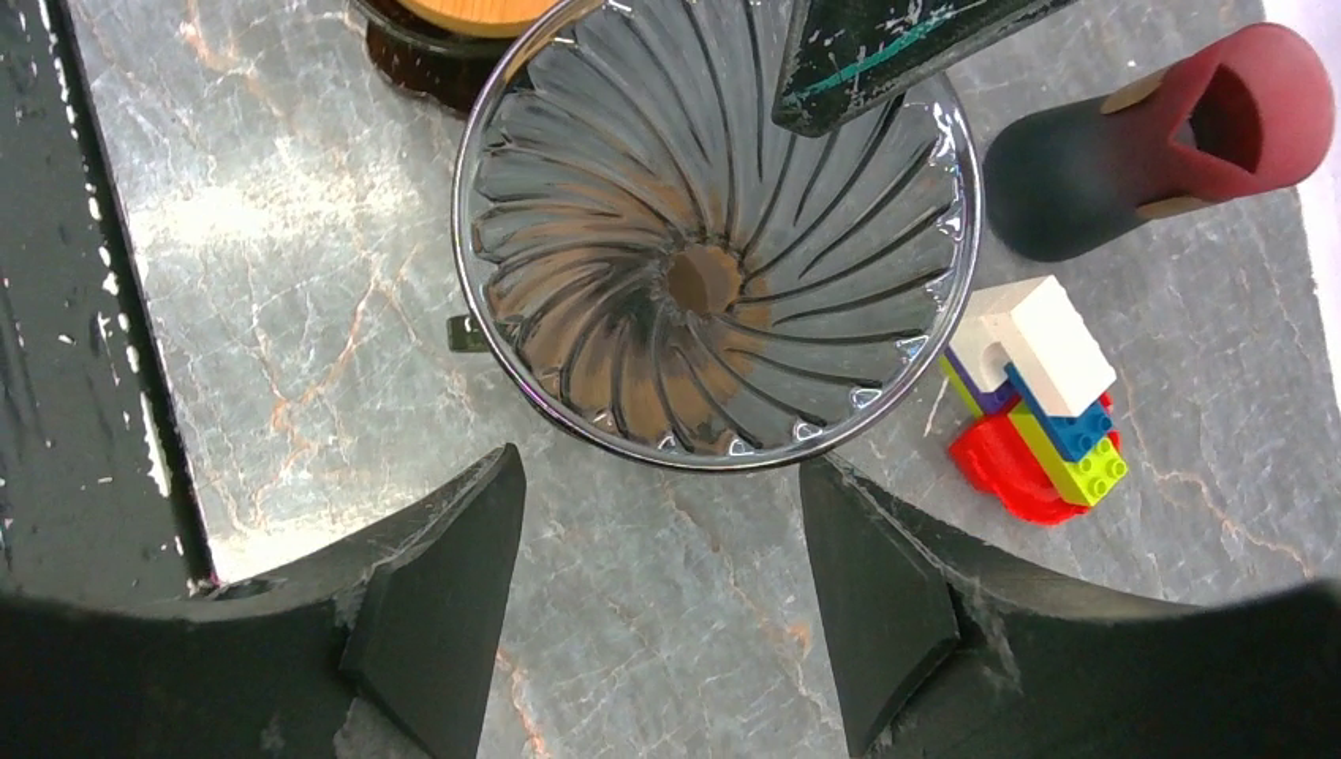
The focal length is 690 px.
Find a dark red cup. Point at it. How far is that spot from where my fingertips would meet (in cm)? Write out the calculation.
Where the fingertips would meet: pixel (659, 458), depth ≈ 15.0 cm
Dark red cup: pixel (1169, 143), depth ≈ 29.3 cm
Ahead = object depth - fingertip depth = 29.3 - 15.0 = 14.3 cm
Right of the fingertips ≈ 21.9 cm
Down from the fingertips ≈ -12.0 cm
Straight-line distance = √(ahead² + right² + down²) = √(14.3² + 21.9² + (-12.0)²) = 28.8 cm
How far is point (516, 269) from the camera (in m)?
0.149
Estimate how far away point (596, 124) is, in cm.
15.7
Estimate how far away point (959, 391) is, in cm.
40.1
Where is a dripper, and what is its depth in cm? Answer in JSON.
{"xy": [712, 239], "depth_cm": 17.2}
